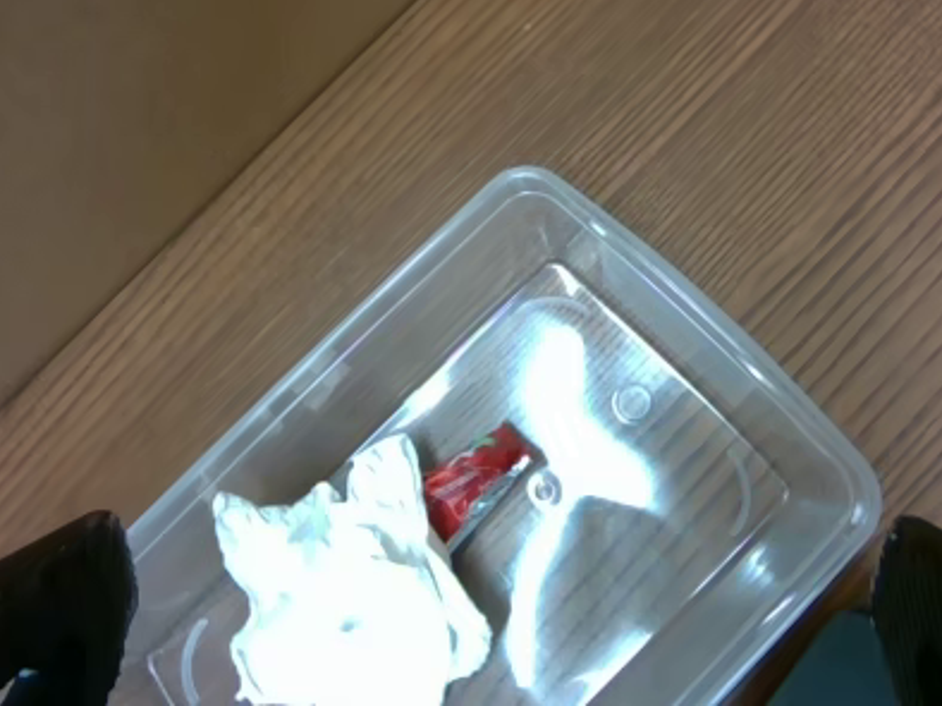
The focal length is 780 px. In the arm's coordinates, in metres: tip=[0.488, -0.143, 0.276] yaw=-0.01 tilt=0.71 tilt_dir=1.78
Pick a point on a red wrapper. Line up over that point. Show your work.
Red wrapper: pixel (472, 479)
Where the gripper would land: (608, 500)
Gap right in the image: about -0.056 m
Gap up in the image: about 0.009 m
Image right, in the arm's axes = (cos(yaw), sin(yaw)) = (cos(-0.01), sin(-0.01)) = (1.000, -0.010)
Image up, in the arm's axes = (-sin(yaw), cos(yaw)) = (0.010, 1.000)
Move = gap right * image right + gap up * image up = -0.056 * (1.000, -0.010) + 0.009 * (0.010, 1.000) = (-0.056, 0.010) m
Goal = tip + move = (0.488, -0.143) + (-0.056, 0.010) = (0.432, -0.133) m
Length of the move = sqrt((-0.056)^2 + 0.010^2) = 0.057 m
Lined up before the move (within 0.02 m)? 0.057 >= 0.02, so no
